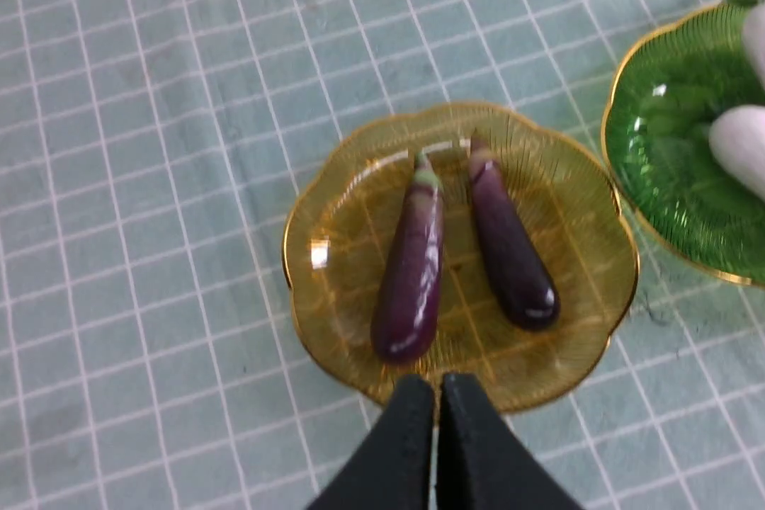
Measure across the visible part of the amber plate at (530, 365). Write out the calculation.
True span ~ 25.1 cm
Edges: (282, 246), (638, 265)
Span in pixels = sqrt((638 - 282)**2 + (265 - 246)**2) = 357 px
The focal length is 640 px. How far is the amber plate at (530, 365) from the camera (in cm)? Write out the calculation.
Distance = focal length * true span / span in pixels = 640 * 25.1 / 357 = 45.0 cm
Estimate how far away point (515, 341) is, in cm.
45.8
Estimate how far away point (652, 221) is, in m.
0.446
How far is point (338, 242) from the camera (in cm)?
47.3
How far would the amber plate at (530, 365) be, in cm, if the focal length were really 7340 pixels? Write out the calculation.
Distance = focal length * true span / span in pixels = 7340 * 25.1 / 357 = 516.1 cm
